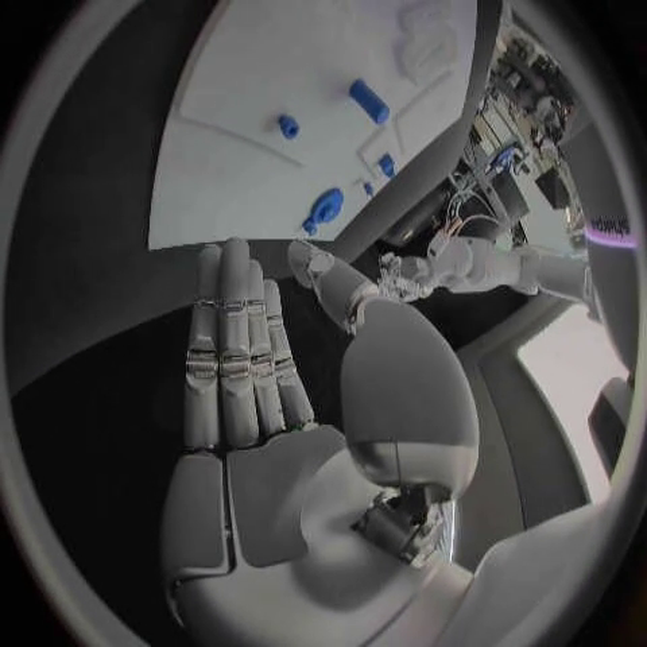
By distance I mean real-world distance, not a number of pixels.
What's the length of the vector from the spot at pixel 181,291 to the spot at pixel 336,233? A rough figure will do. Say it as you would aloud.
Fourteen inches
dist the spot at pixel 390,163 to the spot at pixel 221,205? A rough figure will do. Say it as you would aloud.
Ten inches
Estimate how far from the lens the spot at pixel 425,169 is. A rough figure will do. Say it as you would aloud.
Fifteen inches
